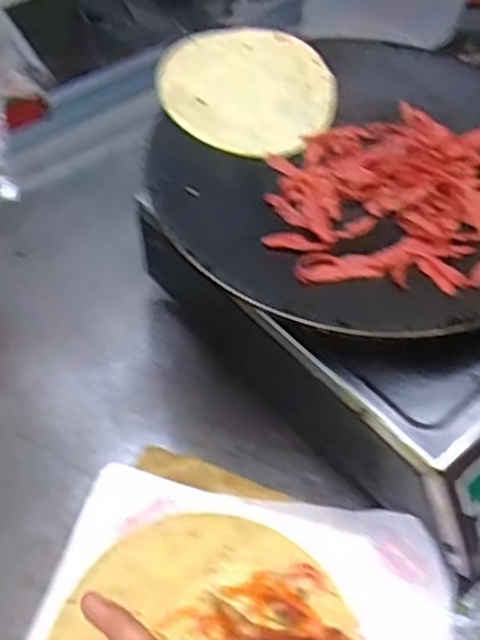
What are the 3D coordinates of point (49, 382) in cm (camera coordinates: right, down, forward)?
(-16.6, 5.4, 65.2)

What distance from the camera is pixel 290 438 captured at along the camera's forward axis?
611 mm

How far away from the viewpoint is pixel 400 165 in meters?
0.589

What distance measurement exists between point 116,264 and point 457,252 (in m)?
0.348

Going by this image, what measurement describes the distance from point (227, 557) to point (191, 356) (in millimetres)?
191

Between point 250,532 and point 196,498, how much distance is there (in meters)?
0.049

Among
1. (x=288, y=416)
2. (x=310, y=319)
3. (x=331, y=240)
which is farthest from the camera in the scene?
(x=288, y=416)

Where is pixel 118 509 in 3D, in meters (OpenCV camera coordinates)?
(-0.092, 0.143, 0.568)

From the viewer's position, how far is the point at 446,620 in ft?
1.716

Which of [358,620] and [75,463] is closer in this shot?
[358,620]

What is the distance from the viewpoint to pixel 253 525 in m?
0.557

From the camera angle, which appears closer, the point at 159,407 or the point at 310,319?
the point at 310,319

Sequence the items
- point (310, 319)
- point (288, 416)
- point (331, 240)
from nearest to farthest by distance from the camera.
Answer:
point (310, 319)
point (331, 240)
point (288, 416)

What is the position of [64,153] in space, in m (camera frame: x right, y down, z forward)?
(-0.199, -0.189, 0.835)

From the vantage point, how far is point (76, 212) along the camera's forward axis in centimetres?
79.0

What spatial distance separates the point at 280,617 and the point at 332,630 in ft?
0.121

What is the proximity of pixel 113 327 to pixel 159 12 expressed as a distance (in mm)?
1972

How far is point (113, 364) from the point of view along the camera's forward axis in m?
0.664

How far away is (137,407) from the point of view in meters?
0.634

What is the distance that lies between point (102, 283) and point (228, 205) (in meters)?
0.218

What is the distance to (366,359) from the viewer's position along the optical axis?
0.521 meters

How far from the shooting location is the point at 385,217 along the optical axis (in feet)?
1.856
